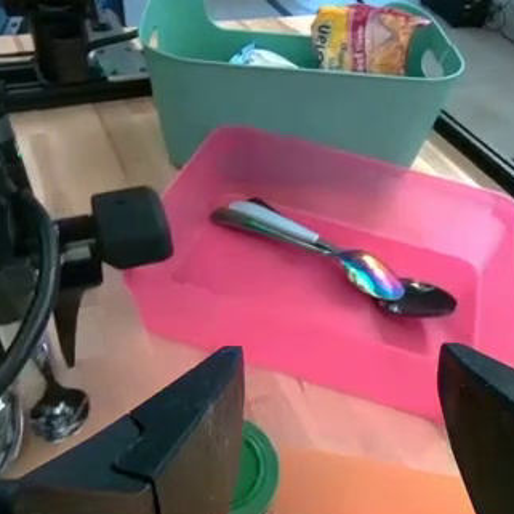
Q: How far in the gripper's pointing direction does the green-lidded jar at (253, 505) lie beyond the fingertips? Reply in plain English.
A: Still 1.9 inches.
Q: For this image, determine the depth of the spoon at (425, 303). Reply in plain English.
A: It's 15.4 inches away.
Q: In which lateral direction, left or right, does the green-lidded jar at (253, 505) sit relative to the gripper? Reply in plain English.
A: That's left.
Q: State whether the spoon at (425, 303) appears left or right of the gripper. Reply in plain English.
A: Easy: right.
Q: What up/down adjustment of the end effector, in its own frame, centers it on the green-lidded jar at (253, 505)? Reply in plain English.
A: The gripper should go 3.2 inches down.
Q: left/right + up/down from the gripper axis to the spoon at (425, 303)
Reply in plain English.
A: Shift 3.1 inches right and 3.7 inches down.
